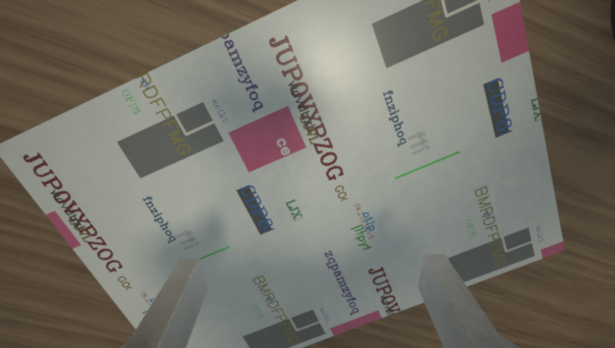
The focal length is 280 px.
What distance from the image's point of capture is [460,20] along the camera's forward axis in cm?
15.2

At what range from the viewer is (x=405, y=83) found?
0.524 ft

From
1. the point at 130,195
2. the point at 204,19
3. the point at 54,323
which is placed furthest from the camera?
the point at 54,323

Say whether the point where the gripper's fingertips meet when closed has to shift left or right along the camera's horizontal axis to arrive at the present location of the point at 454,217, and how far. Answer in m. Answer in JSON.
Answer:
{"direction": "right", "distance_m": 0.094}

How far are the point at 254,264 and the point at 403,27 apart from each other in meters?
0.168

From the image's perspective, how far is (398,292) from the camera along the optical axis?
0.201 metres

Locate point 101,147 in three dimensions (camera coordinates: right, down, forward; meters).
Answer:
(-0.119, -0.015, 0.164)

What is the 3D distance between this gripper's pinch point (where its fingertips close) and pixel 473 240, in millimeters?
130

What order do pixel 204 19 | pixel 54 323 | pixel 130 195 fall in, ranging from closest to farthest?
1. pixel 204 19
2. pixel 130 195
3. pixel 54 323

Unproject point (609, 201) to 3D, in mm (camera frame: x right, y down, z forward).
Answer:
(198, 18, 187)

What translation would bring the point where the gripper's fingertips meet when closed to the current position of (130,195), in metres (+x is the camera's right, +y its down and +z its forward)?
(-0.110, -0.029, 0.052)

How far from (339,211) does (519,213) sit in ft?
0.390

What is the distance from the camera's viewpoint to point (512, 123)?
169mm

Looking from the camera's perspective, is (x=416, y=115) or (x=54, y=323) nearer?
(x=416, y=115)

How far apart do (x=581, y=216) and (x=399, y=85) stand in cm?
15.4

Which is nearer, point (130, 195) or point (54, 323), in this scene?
point (130, 195)

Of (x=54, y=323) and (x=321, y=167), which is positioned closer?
(x=321, y=167)

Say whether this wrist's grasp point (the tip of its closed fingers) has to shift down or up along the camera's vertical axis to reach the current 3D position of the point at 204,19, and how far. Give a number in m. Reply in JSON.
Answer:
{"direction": "up", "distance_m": 0.122}

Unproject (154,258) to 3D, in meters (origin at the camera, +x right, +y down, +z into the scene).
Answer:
(-0.100, 0.055, 0.186)

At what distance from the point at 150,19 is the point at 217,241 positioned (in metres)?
0.131

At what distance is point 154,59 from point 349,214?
142 mm

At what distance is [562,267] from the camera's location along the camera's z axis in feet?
0.658

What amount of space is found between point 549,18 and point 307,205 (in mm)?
168

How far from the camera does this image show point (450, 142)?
171 millimetres

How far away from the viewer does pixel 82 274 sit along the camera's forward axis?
0.188 meters

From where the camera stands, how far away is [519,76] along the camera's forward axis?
16.1 centimetres

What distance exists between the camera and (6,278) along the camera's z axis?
18.7 cm
